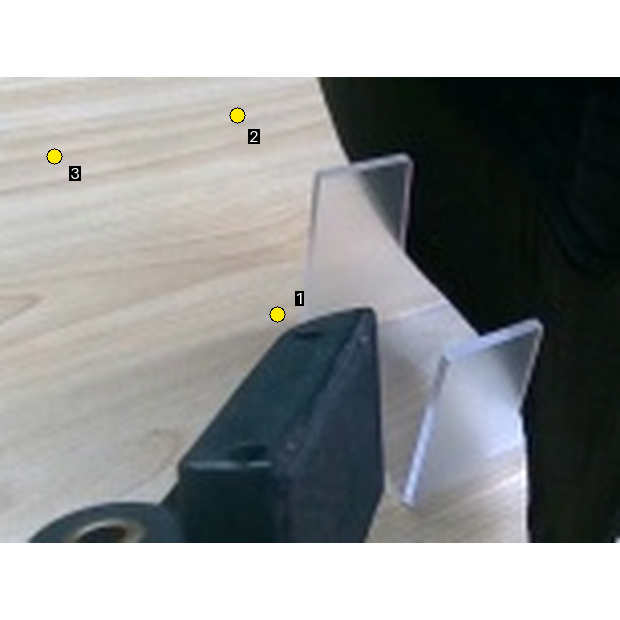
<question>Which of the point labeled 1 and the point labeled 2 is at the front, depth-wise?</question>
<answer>The point labeled 1</answer>
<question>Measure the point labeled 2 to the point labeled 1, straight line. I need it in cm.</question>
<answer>Around 10.4 centimeters</answer>
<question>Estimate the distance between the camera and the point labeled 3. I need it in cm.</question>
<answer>Around 33.2 centimeters</answer>
